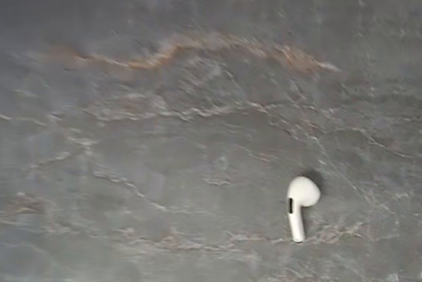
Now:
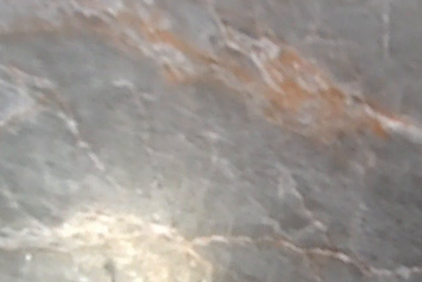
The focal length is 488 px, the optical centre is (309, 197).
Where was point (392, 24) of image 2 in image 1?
[320, 38]
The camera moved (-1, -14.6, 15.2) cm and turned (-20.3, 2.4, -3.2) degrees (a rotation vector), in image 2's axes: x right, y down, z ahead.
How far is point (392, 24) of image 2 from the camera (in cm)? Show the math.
In image 1: (320, 38)
Lens distortion: small, but non-square pixels can throw off triangulation
Depth by eye ≈ 7.3 cm
